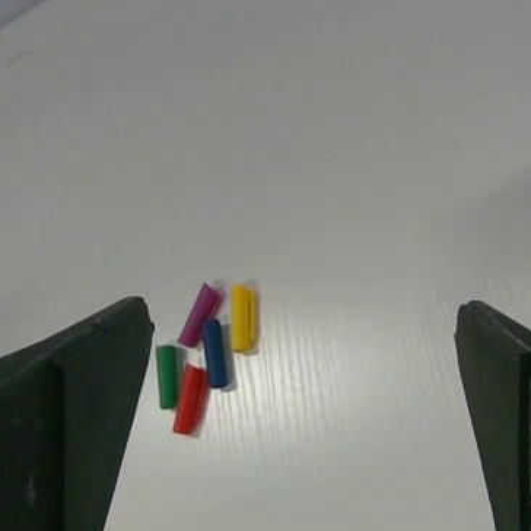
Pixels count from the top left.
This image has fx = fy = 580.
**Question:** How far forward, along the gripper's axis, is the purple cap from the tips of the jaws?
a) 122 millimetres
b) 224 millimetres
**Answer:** a

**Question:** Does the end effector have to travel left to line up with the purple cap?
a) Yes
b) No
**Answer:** a

